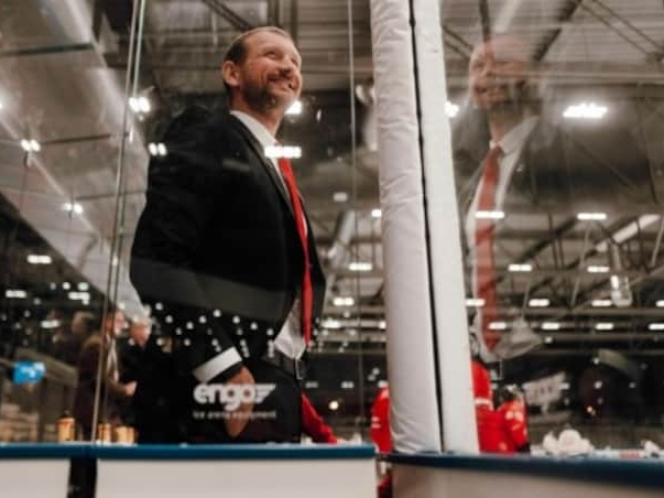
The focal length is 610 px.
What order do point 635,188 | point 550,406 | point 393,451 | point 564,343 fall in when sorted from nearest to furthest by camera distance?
point 393,451 < point 550,406 < point 635,188 < point 564,343

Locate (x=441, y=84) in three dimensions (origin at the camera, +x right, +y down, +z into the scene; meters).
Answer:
(0.34, -0.52, 1.95)

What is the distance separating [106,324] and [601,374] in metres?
11.9

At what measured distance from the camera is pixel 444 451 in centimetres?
166

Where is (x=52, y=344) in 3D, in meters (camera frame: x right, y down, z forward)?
(-3.05, 1.04, 6.47)

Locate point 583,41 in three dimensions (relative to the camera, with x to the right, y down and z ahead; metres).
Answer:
(2.22, -1.84, 5.57)

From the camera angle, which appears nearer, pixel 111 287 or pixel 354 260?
pixel 111 287

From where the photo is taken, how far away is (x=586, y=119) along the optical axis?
786 cm

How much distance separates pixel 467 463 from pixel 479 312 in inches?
40.8

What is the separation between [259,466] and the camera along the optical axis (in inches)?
51.5

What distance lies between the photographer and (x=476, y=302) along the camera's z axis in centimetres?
225

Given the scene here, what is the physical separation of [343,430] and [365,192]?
2.64ft

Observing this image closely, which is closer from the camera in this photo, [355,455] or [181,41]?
[355,455]

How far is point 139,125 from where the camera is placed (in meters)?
1.96

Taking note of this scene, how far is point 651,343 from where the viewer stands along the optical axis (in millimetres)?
13085

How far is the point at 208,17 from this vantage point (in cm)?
217

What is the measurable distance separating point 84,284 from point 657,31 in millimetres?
5483

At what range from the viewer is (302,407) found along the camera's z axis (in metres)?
1.67

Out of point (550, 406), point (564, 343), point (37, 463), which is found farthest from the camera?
point (564, 343)

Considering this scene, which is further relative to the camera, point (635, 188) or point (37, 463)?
point (635, 188)

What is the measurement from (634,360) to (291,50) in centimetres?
1311

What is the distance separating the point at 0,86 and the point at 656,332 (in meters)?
12.9

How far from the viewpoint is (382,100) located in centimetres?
193
